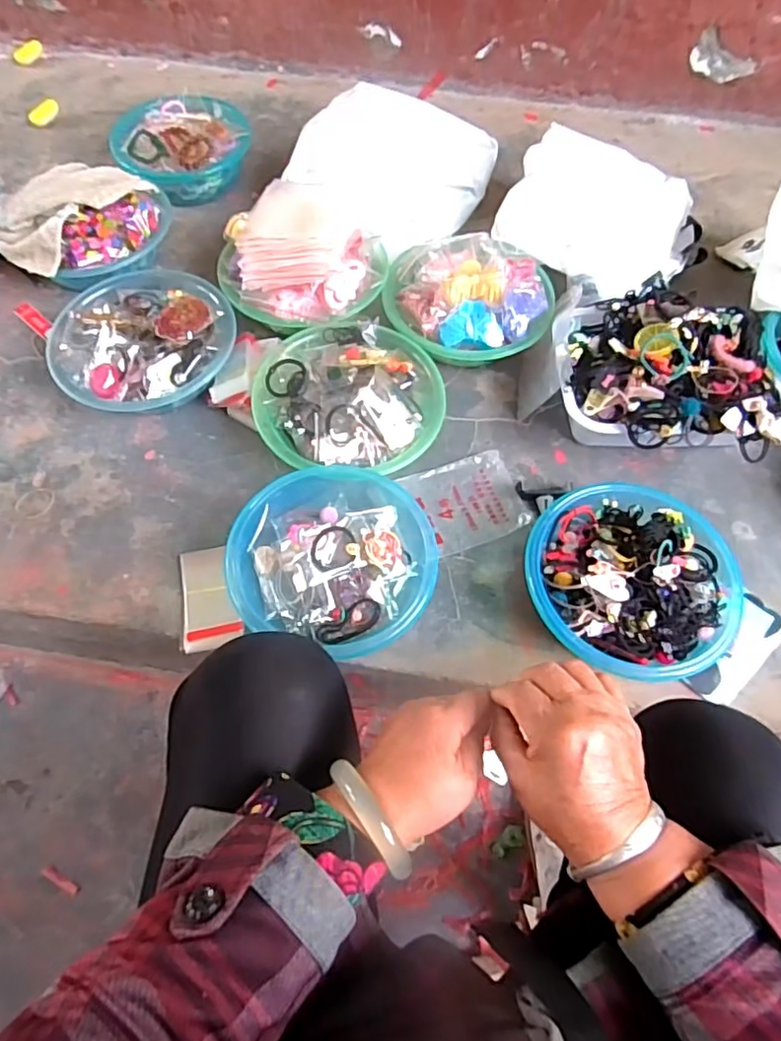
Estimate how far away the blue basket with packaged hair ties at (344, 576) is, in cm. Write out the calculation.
Opposite edges: (224, 564), (439, 564)
Physical span ≈ 24.4 cm
Span in the image = 439 - 224 = 215 px
Focal length ≈ 610 px
Distance from the camera = focal length · physical span / span in the image = 610 · 24.4 / 215 = 69.2 cm
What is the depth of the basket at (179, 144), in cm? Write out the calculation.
Opposite edges: (108, 143), (251, 143)
Physical span ≈ 24.4 cm
Span in the image = 251 - 108 = 143 px
Distance from the camera = focal length · physical span / span in the image = 610 · 24.4 / 143 = 104.1 cm
